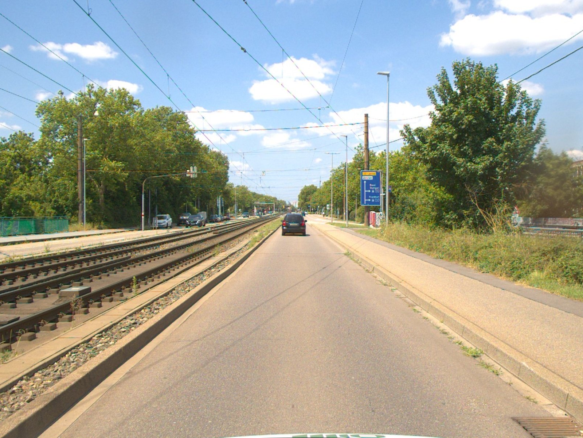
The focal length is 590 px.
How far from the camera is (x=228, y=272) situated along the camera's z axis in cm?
1537

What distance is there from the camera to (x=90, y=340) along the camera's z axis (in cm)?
642

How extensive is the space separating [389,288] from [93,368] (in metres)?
8.43

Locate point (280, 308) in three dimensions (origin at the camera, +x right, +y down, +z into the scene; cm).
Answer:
(-19, 142, 983)

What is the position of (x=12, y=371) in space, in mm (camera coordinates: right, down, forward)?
(-2401, 1245, 5146)

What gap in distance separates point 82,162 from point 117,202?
1162 centimetres

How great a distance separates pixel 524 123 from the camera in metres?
18.9

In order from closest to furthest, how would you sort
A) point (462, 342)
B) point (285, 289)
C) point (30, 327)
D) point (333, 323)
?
point (462, 342), point (30, 327), point (333, 323), point (285, 289)

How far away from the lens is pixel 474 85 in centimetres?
1872

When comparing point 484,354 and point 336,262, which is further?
point 336,262

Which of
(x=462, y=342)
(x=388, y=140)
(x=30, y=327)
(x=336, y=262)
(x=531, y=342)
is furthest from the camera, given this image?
(x=388, y=140)

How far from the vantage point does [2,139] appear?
80.9m

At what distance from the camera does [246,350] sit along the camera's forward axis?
22.2 feet

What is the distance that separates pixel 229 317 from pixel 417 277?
554 centimetres

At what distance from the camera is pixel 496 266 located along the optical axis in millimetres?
13444

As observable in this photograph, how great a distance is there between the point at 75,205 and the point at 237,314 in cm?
5630

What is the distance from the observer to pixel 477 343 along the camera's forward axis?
721 centimetres

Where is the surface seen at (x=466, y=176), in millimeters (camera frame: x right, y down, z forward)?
(5518, -1288, 18386)

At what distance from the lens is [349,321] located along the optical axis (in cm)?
867

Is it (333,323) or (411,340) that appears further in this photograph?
(333,323)

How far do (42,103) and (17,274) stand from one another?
55606 millimetres

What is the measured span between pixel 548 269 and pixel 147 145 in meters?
68.0
